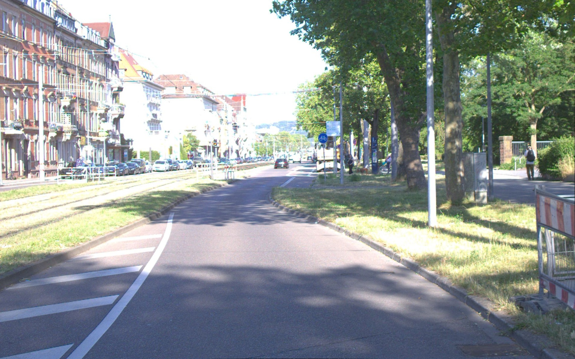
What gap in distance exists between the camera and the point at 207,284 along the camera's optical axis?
13.5m

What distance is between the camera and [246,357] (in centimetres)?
821

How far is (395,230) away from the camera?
21.5 meters

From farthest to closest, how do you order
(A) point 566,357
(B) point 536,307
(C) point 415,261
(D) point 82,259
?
(D) point 82,259, (C) point 415,261, (B) point 536,307, (A) point 566,357

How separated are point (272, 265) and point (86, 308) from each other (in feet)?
17.5

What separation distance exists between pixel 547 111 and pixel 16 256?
62892 millimetres

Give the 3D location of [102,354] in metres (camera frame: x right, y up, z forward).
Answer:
(-1.52, -1.47, 8.52)

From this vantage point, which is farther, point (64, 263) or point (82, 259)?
point (82, 259)

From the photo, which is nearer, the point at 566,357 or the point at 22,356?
the point at 566,357

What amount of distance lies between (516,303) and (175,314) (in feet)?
11.5

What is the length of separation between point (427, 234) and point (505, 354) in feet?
36.9

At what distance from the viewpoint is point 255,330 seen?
9679 mm

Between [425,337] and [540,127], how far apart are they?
6201cm

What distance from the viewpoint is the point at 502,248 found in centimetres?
1502

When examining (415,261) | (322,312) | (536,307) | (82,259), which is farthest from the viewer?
(82,259)

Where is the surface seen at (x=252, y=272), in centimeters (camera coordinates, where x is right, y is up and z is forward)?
(-49, -140, 1500)

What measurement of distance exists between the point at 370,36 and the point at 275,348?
27.4 m

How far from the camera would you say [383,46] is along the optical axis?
119 feet

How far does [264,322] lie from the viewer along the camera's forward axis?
33.6ft

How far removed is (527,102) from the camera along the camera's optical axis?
250 feet

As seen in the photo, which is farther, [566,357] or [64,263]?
[64,263]

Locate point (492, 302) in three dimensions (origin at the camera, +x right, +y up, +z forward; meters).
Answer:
(2.12, -1.29, 10.52)

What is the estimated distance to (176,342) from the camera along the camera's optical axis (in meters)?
8.98
